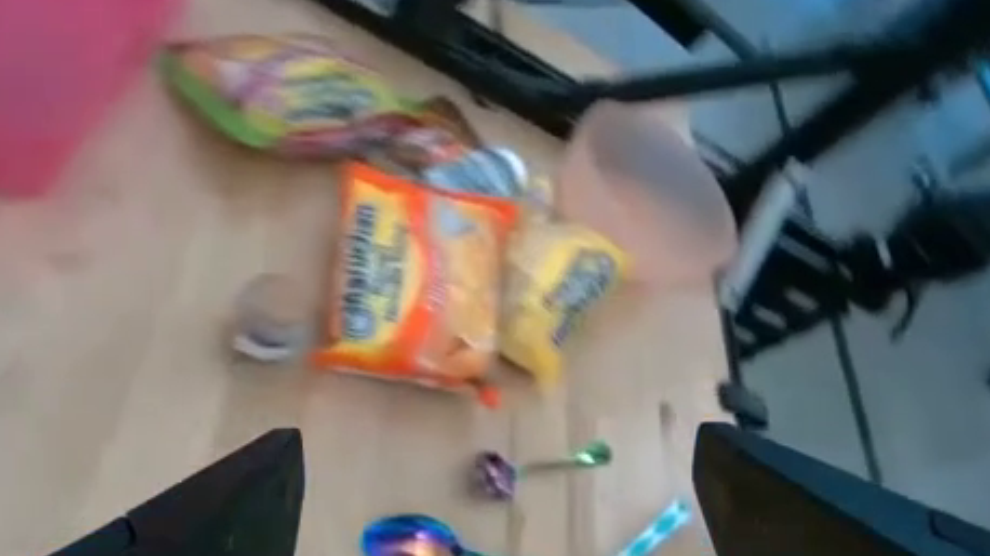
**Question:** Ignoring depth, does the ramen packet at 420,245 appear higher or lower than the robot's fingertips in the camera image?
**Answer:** higher

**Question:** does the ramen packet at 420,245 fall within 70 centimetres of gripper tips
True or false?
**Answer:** true

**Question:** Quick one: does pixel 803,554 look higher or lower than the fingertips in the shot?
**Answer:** lower

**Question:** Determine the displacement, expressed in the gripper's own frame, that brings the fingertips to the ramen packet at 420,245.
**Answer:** left 1.7 centimetres; down 4.9 centimetres; forward 33.9 centimetres

